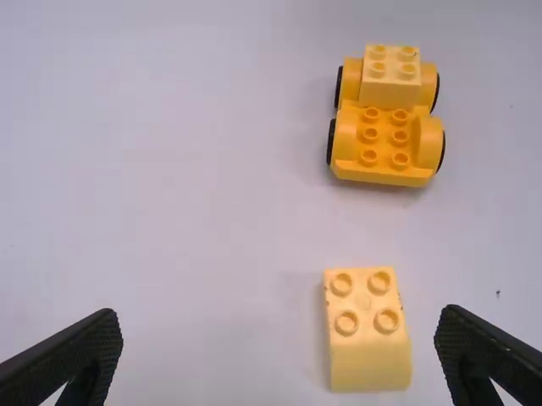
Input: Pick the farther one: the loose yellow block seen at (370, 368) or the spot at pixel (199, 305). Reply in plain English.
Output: The spot at pixel (199, 305) is the farther one.
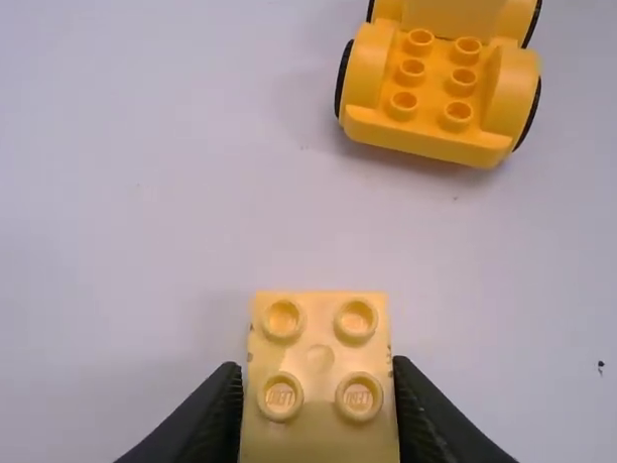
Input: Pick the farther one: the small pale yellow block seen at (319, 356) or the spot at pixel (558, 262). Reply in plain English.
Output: The spot at pixel (558, 262) is the farther one.
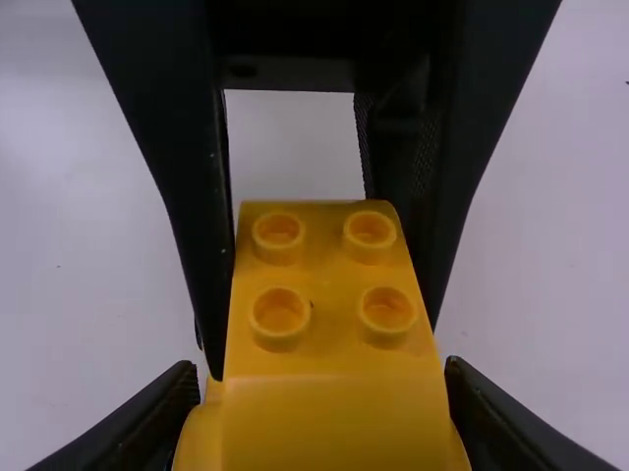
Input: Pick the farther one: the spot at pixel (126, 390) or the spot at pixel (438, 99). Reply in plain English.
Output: The spot at pixel (126, 390) is the farther one.
